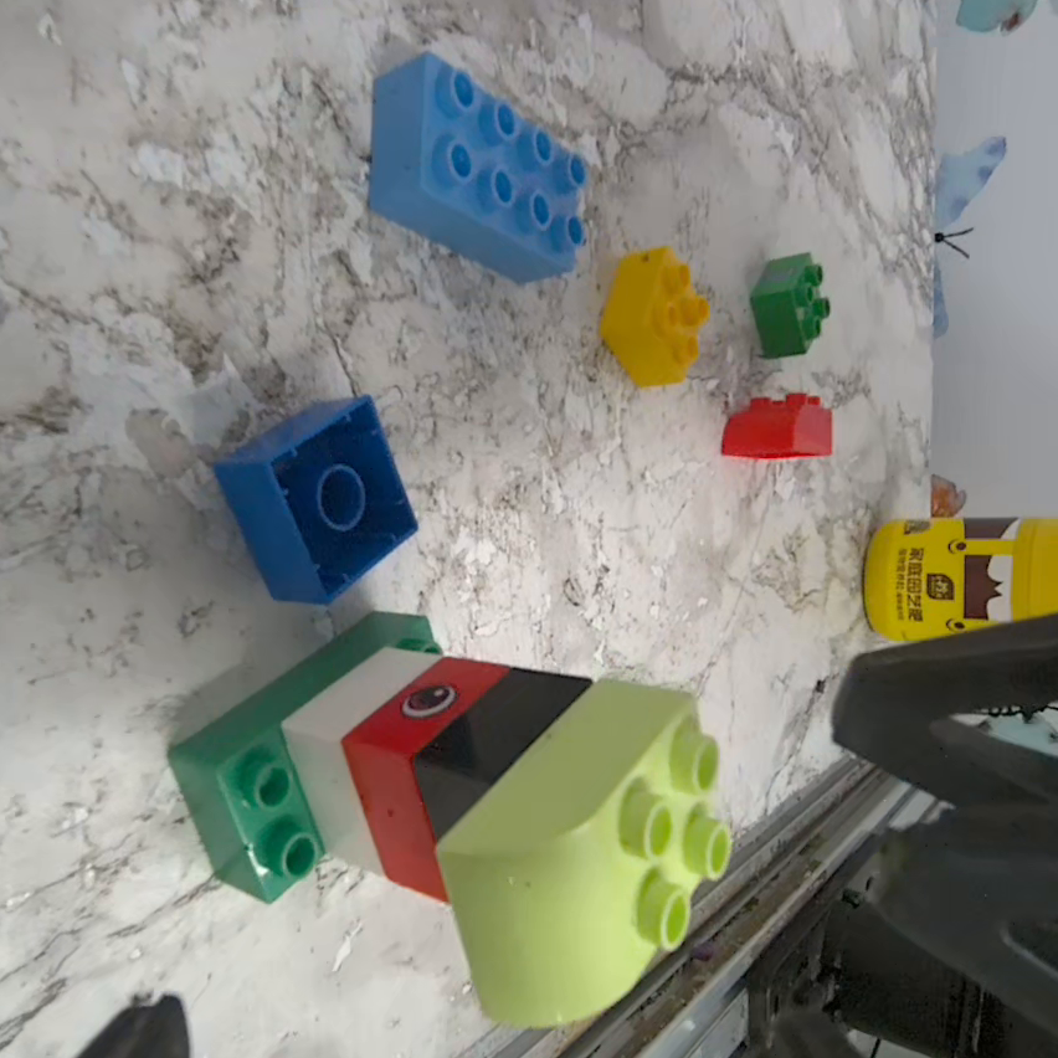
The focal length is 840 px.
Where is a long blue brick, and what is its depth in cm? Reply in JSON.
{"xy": [477, 165], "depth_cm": 21.5}
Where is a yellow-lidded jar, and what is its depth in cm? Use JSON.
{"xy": [989, 576], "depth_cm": 47.5}
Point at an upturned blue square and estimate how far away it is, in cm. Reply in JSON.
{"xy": [314, 501], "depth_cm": 17.6}
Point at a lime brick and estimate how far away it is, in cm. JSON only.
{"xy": [563, 854], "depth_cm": 11.6}
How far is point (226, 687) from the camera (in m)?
0.186
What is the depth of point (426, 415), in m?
0.231
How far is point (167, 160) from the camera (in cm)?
17.3
